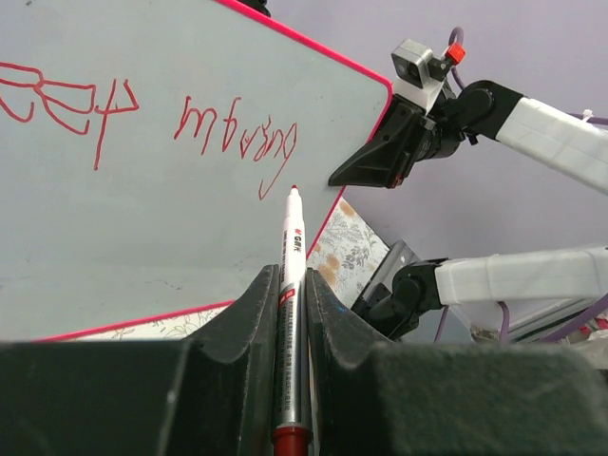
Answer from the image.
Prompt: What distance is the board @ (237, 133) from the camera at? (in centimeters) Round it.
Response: about 31 centimetres

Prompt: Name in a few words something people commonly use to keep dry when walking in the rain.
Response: an umbrella or raincoat

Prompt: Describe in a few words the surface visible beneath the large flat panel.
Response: a light, speckled surface

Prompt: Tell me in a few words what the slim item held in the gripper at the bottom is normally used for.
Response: writing or drawing

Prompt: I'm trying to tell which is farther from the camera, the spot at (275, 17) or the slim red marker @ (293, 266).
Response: the spot at (275, 17)

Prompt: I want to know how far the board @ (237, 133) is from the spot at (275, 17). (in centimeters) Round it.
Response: about 60 centimetres

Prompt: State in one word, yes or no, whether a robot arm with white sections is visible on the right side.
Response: Yes

